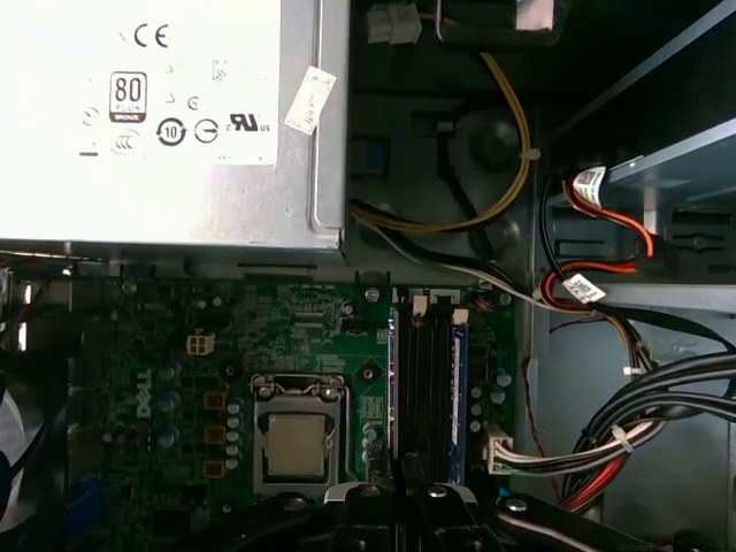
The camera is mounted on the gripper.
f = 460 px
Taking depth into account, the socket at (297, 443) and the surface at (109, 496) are 10.7 cm apart.
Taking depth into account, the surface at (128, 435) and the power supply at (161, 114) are 20.1 cm apart.
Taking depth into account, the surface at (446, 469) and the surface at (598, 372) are 11.0 cm apart.
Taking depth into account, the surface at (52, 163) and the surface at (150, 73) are 3.1 cm apart.
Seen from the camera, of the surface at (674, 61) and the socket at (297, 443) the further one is the socket at (297, 443).
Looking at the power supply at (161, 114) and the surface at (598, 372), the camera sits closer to the power supply at (161, 114).
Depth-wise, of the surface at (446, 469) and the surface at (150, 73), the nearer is the surface at (150, 73).
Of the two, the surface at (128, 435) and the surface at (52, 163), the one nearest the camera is the surface at (52, 163).
